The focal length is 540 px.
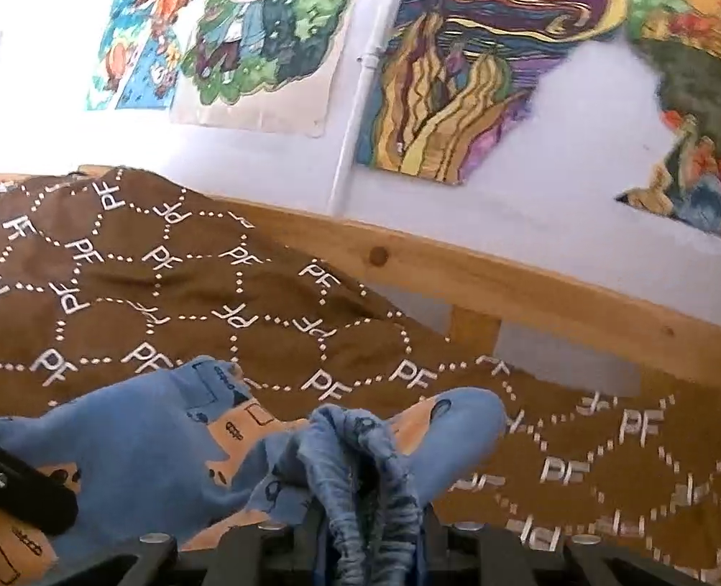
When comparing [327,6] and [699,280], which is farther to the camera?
[327,6]

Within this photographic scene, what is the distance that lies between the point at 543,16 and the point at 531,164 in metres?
0.173

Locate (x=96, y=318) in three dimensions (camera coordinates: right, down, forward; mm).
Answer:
(-207, 15, 385)

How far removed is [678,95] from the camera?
1.489ft

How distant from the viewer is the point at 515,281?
0.474 metres

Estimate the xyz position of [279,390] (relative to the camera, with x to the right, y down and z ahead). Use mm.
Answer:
(-62, 74, 406)

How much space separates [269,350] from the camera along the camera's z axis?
431 mm

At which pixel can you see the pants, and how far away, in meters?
(135, 440), 0.208 meters

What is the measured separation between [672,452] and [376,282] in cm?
31.4

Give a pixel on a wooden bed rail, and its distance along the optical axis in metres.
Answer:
(509, 289), 0.476 metres

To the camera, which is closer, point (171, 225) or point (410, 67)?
point (171, 225)

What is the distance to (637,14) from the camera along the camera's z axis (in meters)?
0.462

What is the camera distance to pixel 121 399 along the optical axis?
21.8 cm

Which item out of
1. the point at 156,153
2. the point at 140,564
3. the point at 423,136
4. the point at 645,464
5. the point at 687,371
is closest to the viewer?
the point at 140,564

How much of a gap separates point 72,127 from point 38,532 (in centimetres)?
86.5

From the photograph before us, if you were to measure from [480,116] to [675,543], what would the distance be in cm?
44.8

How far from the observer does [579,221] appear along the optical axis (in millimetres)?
507

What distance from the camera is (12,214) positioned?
416 millimetres

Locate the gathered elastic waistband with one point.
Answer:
(358, 490)

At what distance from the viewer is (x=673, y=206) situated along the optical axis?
46.6 cm
